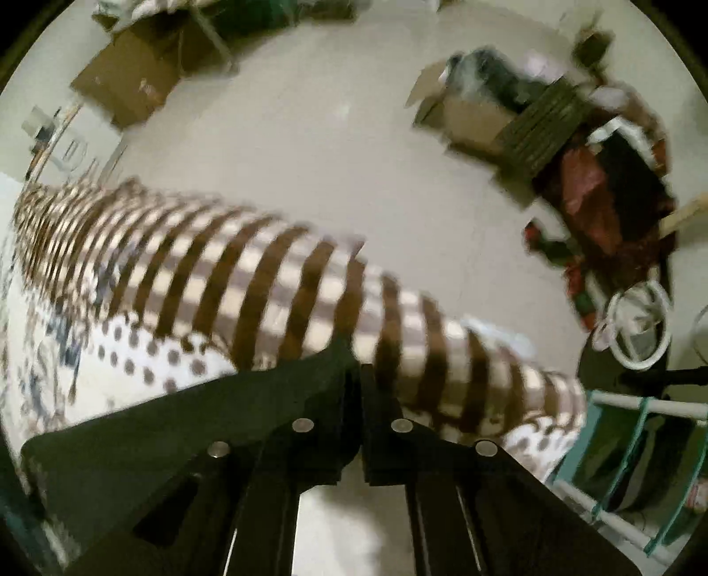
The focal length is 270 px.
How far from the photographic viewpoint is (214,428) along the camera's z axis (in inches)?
3.59

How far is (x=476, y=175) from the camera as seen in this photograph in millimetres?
617

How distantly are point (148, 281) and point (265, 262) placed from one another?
62mm

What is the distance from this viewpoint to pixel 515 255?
0.583 m

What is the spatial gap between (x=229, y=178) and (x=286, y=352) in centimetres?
70.5

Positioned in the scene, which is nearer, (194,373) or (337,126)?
(194,373)

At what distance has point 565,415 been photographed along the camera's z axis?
0.309ft

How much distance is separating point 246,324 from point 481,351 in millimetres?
101

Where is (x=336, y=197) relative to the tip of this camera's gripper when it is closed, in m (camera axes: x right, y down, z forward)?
(-0.041, -0.289, 0.501)

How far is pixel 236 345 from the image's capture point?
0.103 m

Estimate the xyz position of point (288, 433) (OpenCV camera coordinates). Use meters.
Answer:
(-0.018, 0.037, 0.068)

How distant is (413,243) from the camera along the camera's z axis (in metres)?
0.609

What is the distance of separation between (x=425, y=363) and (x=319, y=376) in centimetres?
4.2

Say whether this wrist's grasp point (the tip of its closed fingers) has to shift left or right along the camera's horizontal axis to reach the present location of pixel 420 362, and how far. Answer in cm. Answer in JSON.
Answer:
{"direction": "right", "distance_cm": 2.6}

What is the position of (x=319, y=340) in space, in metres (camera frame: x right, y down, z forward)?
(-0.013, 0.016, 0.106)

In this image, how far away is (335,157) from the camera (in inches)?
24.54

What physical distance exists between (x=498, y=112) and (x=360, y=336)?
2.120 feet

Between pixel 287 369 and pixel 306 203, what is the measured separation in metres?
0.581

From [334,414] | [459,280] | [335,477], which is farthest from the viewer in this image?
[459,280]

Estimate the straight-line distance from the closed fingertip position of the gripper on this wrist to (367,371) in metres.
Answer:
0.031

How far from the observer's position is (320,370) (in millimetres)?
101

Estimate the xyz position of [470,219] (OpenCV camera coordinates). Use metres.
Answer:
(0.291, -0.201, 0.604)

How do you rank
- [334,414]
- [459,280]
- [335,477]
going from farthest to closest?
[459,280], [334,414], [335,477]

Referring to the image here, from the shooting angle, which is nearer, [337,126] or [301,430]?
[301,430]

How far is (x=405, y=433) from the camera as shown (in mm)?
68

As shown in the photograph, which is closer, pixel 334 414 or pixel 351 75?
pixel 334 414

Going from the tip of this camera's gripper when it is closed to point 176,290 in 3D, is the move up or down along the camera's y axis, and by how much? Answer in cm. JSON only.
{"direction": "up", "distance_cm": 4.1}
